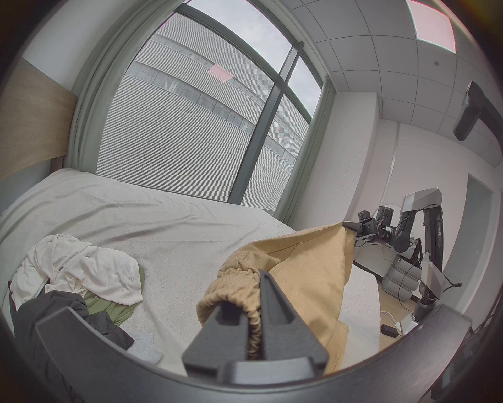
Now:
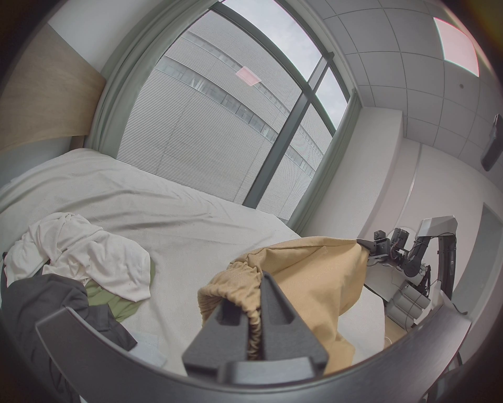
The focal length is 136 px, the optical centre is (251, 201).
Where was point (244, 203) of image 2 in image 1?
[228, 199]
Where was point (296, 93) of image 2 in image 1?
[269, 85]
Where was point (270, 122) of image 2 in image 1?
[247, 116]
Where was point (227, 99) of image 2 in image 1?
[200, 97]
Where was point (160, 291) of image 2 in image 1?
[152, 293]
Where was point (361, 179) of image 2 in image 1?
[342, 162]
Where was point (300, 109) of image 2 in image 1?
[273, 100]
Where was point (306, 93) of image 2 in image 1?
[278, 84]
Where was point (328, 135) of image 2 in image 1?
[304, 123]
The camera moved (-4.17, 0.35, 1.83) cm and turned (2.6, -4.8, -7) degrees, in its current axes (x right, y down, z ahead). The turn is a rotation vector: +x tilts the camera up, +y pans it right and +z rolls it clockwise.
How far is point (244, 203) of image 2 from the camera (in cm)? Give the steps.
In image 1: (228, 199)
Lens distortion: small
With the camera's turn undone = (228, 199) rotated by (-2.6, 4.8, 7) degrees = (240, 203)
Shift in x = 240 - 244 = -4 px, too small to triangulate
Depth by eye ≈ 156.5 cm
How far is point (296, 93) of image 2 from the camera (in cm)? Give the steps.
In image 1: (269, 85)
Lens distortion: too large to triangulate
Depth by eye ≈ 133.3 cm
